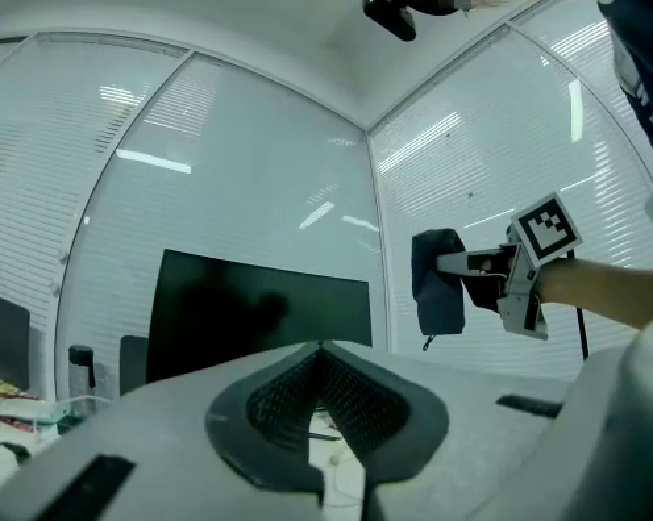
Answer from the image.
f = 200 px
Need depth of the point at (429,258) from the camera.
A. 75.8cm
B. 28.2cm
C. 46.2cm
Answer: B. 28.2cm
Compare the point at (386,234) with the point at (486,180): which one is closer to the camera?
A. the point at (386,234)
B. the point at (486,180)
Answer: B. the point at (486,180)
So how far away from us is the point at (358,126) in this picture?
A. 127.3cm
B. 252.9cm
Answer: A. 127.3cm
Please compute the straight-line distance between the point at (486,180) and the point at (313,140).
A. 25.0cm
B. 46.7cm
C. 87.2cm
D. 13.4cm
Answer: C. 87.2cm
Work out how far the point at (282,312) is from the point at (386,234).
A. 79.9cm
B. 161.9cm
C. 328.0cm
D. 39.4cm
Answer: A. 79.9cm
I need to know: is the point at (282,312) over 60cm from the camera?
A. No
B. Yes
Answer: A. No
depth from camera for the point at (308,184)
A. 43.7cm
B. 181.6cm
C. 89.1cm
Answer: C. 89.1cm
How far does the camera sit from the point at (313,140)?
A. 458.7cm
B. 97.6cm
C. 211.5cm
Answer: B. 97.6cm
